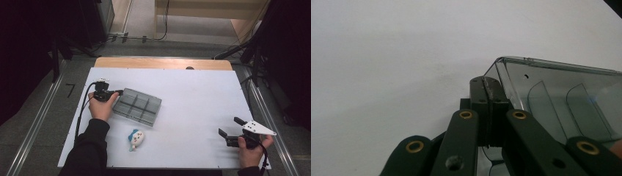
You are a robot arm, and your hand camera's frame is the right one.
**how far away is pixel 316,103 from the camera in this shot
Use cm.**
9.8 centimetres.

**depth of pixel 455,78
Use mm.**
146 millimetres.

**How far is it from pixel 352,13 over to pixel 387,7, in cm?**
3.2 centimetres.

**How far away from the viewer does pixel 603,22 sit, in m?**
0.394 metres.

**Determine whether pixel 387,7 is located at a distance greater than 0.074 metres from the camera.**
Yep.

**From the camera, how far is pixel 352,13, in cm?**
13.8 centimetres.

